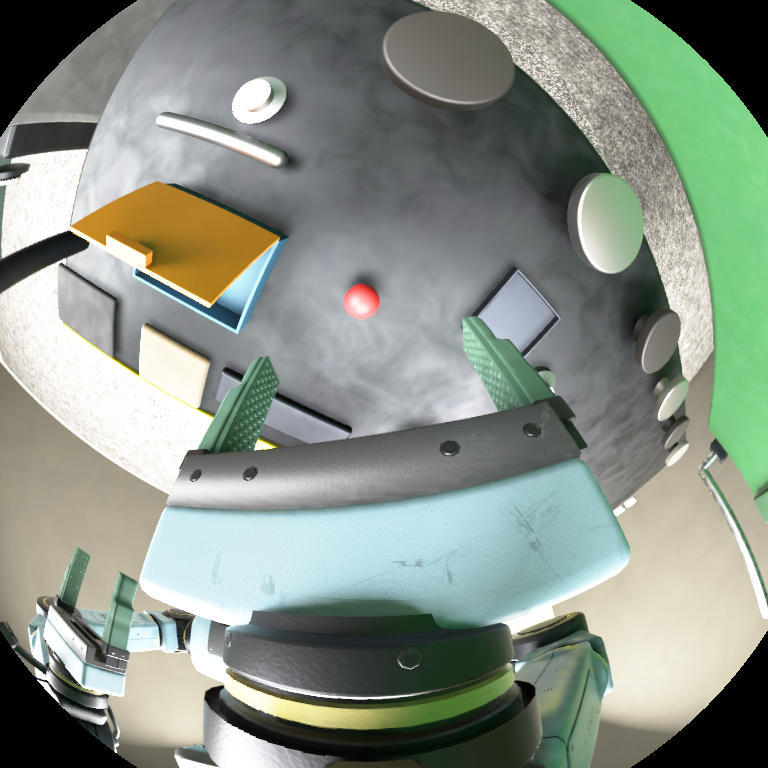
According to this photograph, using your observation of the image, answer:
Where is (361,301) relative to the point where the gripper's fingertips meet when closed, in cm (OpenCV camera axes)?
(-1.1, -5.9, 10.0)

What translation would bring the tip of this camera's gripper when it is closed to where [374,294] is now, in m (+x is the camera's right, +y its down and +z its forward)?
(0.001, -0.068, 0.105)

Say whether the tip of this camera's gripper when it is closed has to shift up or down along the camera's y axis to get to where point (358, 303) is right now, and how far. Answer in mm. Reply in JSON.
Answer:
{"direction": "up", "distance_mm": 58}

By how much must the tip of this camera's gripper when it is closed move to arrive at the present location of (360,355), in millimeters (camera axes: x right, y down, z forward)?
(-17, -15, 173)

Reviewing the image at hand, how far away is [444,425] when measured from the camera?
66mm

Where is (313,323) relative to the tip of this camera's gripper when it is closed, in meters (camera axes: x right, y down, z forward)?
(-0.068, -0.049, 0.145)

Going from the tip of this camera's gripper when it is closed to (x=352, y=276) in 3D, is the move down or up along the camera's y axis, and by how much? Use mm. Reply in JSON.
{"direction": "up", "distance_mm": 92}

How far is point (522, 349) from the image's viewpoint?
1.067 feet

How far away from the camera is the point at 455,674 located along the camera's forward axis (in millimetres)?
22

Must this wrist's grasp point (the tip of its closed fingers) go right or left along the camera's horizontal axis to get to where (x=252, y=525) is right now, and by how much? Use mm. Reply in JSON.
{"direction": "left", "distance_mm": 18}

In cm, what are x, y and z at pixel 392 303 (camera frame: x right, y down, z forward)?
(0.9, -8.7, 28.8)

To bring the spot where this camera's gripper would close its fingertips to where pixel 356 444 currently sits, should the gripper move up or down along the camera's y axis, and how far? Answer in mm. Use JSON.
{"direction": "down", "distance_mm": 33}

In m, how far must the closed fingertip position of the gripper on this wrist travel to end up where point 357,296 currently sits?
0.119

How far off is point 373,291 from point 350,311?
30mm

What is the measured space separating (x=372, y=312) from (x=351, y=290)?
3.0 cm

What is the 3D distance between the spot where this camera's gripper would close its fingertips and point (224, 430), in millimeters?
85

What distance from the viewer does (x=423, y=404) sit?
37.5 cm

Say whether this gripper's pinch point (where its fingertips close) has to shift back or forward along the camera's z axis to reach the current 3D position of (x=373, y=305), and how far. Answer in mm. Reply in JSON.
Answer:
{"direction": "forward", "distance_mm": 106}

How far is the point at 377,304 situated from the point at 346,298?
0.031 metres

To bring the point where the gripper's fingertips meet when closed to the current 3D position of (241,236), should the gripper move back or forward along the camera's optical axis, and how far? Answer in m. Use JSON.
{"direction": "forward", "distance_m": 0.028}
